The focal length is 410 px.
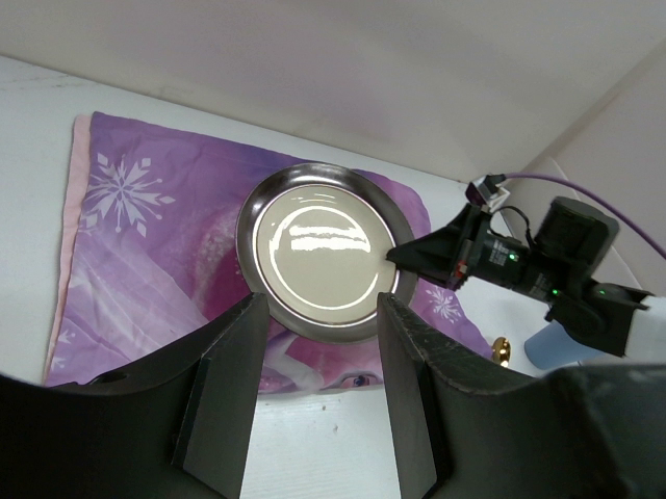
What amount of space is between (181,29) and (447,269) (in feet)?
1.59

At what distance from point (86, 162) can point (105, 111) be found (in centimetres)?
10.9

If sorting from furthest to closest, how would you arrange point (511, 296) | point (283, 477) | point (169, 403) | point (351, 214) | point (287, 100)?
point (511, 296) > point (287, 100) > point (351, 214) > point (283, 477) > point (169, 403)

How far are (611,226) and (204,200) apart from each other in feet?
1.58

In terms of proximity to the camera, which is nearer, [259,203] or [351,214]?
[259,203]

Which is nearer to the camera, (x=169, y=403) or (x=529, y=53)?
(x=169, y=403)

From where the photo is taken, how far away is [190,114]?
648 millimetres

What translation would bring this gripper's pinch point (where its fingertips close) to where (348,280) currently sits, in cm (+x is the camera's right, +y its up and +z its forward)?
(2.0, -1.2, 32.0)

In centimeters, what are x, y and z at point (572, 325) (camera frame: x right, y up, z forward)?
(25.1, -7.5, 42.8)

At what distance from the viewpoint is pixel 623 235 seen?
2.588ft

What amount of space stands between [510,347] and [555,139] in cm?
51.4

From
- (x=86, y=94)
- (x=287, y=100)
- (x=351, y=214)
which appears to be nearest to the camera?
(x=351, y=214)

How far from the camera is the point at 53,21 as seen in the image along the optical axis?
0.52 m

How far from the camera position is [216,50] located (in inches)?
23.29

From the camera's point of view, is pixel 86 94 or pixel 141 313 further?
pixel 86 94

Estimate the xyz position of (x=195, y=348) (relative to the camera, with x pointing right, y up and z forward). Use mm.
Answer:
(-32, -21, 91)

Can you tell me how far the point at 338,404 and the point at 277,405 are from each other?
7.9cm

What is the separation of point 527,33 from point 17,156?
76.0 cm

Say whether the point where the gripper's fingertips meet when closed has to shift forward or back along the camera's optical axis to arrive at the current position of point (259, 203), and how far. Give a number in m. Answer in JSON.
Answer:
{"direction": "forward", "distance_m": 0.298}

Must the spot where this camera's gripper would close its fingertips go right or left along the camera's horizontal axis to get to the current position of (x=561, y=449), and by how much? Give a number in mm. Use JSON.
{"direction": "right", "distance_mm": 26}

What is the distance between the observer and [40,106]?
20.55 inches

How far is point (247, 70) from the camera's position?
62.7cm

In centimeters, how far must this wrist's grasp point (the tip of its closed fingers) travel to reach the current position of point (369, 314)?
31.5

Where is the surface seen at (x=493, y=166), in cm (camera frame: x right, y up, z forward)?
(36.7, 20.6, 94.4)

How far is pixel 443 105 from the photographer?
762mm

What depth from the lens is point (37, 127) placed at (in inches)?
19.86

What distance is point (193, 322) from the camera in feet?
1.49
